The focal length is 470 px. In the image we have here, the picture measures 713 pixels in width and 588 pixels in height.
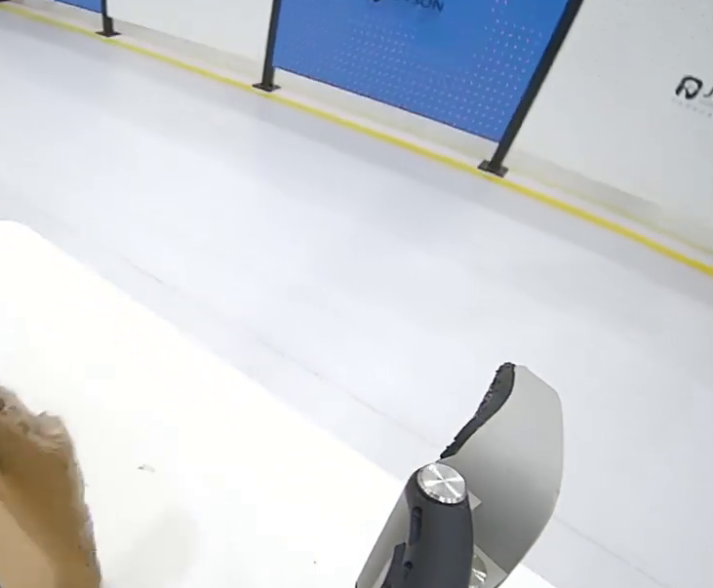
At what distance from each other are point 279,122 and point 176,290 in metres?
1.46

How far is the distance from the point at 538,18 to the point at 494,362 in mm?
1697

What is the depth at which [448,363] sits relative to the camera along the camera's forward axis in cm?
150.2

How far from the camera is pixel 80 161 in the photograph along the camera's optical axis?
6.034 ft

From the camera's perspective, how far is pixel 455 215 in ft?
7.30

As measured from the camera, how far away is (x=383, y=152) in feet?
8.39

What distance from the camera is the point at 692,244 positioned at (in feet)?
8.64

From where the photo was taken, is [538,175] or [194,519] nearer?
[194,519]

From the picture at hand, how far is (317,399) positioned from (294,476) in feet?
2.89

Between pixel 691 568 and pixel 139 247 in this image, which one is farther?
pixel 139 247

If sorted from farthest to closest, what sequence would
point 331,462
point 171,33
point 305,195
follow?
point 171,33, point 305,195, point 331,462

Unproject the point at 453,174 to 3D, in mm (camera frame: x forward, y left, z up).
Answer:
(2556, -444, 579)

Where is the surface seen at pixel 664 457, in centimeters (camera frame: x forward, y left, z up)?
(147.0, -86.0, -46.3)

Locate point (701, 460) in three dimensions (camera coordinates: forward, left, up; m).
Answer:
(1.509, -0.986, -0.479)

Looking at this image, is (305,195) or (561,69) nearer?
(305,195)

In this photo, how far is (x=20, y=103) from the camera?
2095 millimetres

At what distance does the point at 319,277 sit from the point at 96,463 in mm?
1341

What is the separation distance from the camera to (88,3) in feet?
10.13

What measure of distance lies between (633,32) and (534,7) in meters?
0.42

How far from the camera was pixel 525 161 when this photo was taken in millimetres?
2709

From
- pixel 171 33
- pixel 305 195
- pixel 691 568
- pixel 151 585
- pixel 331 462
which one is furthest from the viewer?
pixel 171 33

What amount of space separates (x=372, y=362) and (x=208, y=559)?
3.660 feet

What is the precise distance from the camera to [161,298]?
1.38 meters
